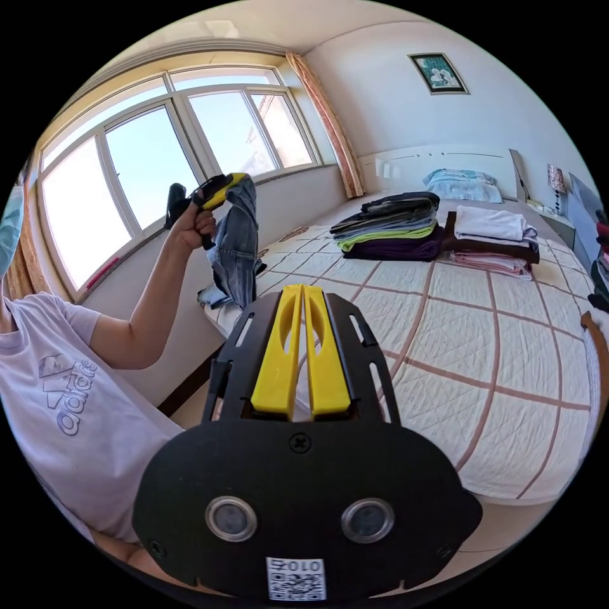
- how far away is the spot at pixel (406, 231) from the spot at pixel (358, 196)
[cm]
- 196.0 cm
- Estimate depth: the spot at pixel (339, 400). [cm]
- 6.2 cm
- How far off is the spot at pixel (417, 320) from whoever took this picture in cm?
- 39.6 cm
